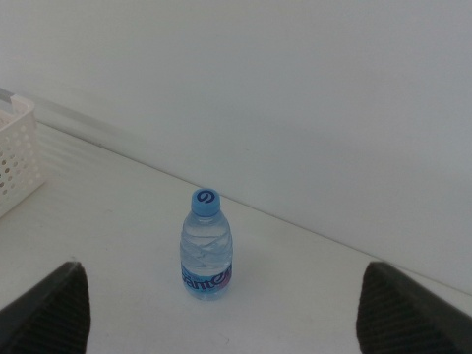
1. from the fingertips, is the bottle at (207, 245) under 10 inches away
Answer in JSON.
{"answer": false}
